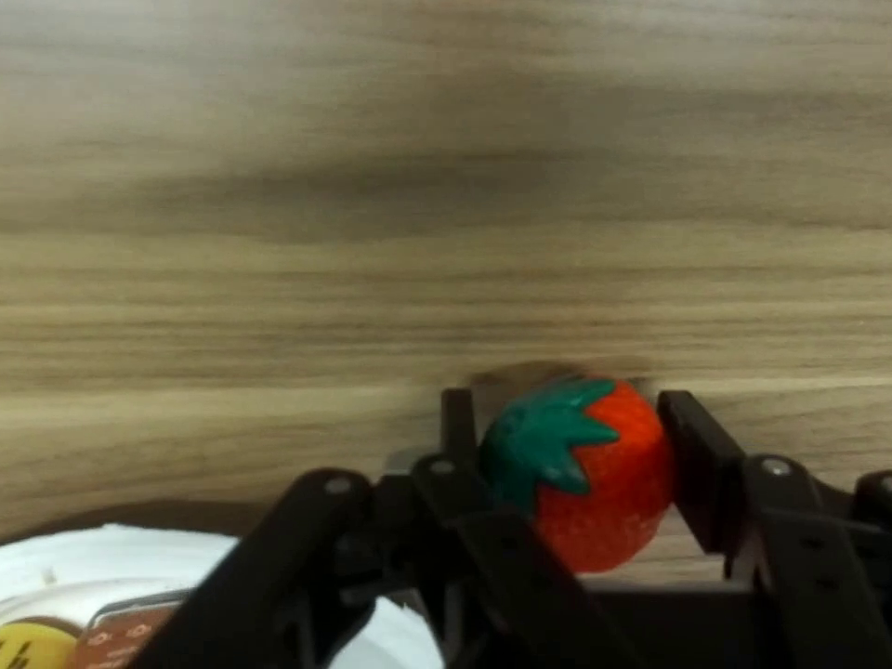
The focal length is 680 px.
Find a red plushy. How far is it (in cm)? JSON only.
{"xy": [604, 484], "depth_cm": 13.9}
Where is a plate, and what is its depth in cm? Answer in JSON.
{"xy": [80, 551], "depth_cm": 17.3}
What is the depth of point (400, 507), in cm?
12.1
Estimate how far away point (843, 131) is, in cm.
15.6
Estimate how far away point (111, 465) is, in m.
0.19
